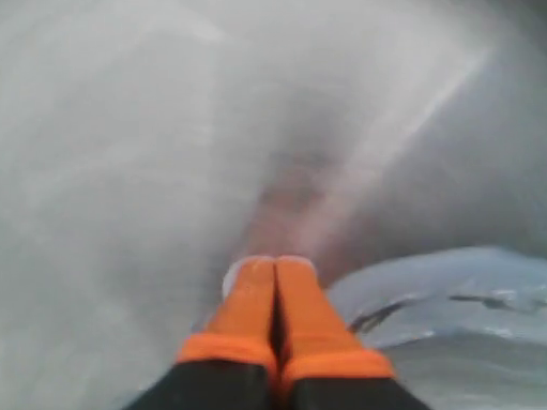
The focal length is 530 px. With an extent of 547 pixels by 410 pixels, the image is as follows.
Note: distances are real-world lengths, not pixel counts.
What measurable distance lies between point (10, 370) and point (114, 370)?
24 mm

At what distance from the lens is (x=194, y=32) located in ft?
0.347

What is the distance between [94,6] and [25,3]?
14 millimetres

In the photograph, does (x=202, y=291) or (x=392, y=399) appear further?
(x=202, y=291)

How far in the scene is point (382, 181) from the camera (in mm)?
112

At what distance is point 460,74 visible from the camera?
10.5 cm

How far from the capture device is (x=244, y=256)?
0.116 metres

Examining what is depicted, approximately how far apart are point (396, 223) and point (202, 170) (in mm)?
43

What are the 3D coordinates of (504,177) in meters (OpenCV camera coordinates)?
(0.048, -0.006, 0.110)

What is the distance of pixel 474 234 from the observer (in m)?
0.113

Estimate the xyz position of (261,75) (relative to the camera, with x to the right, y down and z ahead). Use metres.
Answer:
(-0.002, -0.027, 0.107)

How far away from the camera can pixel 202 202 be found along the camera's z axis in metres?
0.115

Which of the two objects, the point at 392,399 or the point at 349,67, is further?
the point at 349,67

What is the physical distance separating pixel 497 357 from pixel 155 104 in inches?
3.66

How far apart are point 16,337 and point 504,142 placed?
0.114m

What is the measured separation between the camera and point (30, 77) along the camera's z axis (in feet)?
0.360

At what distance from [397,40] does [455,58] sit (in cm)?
1.2

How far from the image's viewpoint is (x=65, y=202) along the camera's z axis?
116 millimetres

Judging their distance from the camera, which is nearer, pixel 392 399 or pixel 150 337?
pixel 392 399

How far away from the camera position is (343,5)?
0.102 meters

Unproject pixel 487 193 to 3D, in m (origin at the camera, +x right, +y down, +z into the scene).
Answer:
(0.045, -0.003, 0.111)
